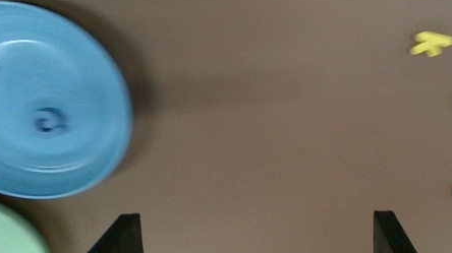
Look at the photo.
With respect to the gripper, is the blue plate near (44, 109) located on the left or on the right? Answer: left
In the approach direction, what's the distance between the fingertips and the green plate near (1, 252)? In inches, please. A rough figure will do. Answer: 10 in
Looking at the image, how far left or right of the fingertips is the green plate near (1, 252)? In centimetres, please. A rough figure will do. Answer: left: 30 cm
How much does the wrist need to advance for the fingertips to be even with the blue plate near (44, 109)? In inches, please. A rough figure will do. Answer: 9 in
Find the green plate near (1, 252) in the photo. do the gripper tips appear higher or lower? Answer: higher
